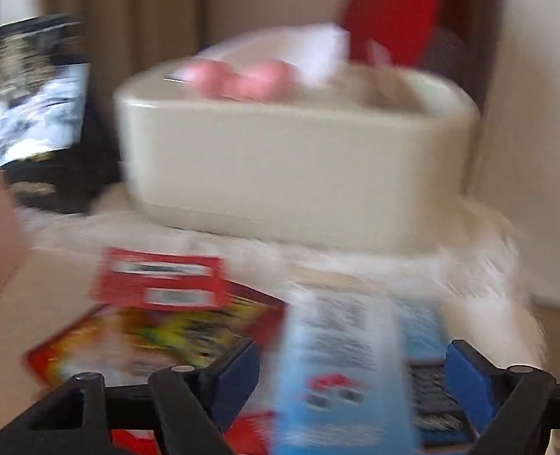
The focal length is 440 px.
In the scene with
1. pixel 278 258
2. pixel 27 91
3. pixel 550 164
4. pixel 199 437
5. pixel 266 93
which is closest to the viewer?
pixel 199 437

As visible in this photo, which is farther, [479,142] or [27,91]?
[479,142]

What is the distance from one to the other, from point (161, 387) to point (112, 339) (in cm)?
12.1

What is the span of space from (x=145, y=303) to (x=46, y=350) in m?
0.058

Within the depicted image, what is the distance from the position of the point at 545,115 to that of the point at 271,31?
2.145ft

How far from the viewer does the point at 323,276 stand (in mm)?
251

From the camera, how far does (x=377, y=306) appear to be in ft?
0.674

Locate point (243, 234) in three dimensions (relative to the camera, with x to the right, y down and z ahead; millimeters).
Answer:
(-24, 5, 292)

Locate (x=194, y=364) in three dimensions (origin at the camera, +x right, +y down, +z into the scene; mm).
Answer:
(-40, 60, 187)

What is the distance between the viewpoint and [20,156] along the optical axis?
32.3 cm

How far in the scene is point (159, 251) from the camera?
0.928ft

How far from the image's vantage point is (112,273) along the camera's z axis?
0.226 metres

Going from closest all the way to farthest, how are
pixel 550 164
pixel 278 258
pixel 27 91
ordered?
pixel 278 258, pixel 27 91, pixel 550 164

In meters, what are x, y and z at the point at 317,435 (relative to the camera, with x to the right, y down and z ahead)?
(0.012, 0.076, 0.148)

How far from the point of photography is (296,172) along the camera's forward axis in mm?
258

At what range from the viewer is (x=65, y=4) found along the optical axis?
38.2 centimetres

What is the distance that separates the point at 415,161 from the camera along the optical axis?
238 mm

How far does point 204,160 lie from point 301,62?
8.5 centimetres

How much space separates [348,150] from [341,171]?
1.4 centimetres

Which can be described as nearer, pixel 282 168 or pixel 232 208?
pixel 282 168

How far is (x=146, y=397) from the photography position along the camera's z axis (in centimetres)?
8.6

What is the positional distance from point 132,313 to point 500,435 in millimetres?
182

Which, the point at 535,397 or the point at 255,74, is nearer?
the point at 535,397
